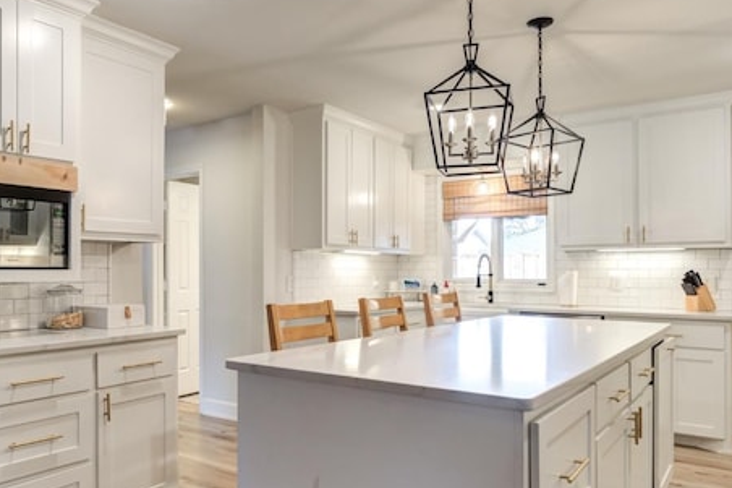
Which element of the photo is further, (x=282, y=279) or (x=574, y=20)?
(x=282, y=279)

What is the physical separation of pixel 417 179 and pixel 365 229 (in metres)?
1.12

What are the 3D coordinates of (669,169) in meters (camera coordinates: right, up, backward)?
(2.19, 0.53, -4.74)

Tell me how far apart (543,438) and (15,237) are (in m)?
2.25

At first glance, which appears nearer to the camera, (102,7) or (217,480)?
(102,7)

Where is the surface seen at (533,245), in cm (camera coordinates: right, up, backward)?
(149, -2, -571)

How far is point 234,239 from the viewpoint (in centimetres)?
477

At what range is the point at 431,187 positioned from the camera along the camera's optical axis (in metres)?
6.19

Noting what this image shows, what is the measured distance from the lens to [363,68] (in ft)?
12.9

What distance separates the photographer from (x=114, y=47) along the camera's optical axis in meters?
3.08

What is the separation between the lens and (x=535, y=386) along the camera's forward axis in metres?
1.47

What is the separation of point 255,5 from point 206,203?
7.57ft

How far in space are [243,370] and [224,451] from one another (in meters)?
2.48

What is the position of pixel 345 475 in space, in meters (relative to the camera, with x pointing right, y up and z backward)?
(-0.05, -0.60, -1.57)

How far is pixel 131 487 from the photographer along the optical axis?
2.73m

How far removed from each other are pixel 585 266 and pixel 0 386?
448 cm

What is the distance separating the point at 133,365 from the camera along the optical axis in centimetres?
276

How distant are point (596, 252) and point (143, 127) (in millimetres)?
3757

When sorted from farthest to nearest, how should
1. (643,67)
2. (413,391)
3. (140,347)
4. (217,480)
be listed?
(643,67) > (217,480) > (140,347) > (413,391)

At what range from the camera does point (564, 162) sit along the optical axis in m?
5.13

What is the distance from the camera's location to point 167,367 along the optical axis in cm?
294

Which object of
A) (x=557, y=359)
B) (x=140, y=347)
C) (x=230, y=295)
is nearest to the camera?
(x=557, y=359)

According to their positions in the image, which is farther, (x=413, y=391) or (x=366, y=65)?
(x=366, y=65)
